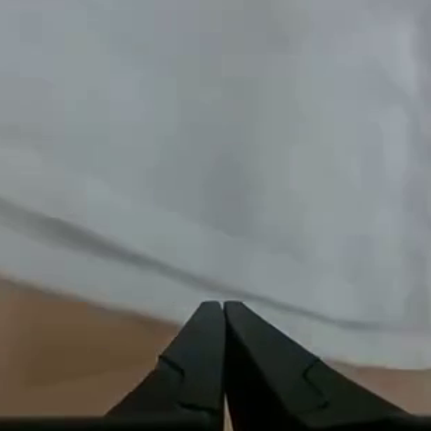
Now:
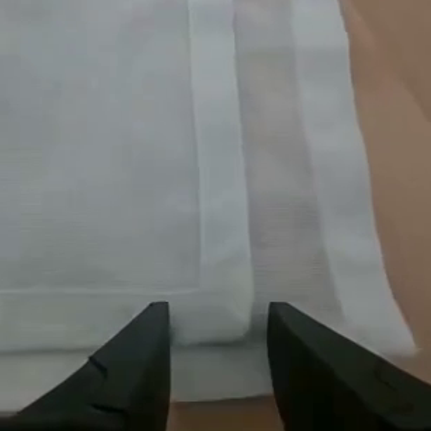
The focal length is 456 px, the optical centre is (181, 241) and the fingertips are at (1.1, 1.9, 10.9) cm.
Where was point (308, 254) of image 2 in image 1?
[415, 284]
